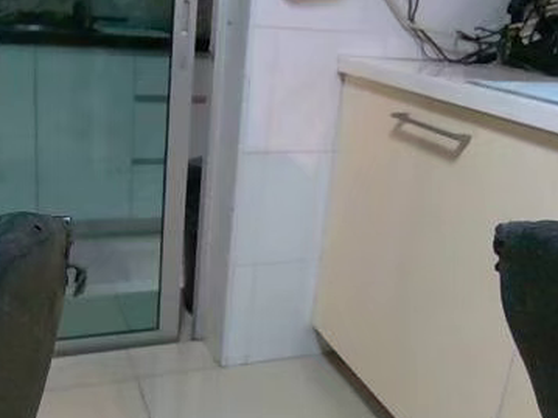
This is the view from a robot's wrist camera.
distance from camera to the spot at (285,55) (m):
1.23
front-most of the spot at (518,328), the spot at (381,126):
spot at (518,328)
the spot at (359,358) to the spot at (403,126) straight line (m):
0.49
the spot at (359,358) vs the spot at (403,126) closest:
spot at (403,126)
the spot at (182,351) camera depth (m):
1.45
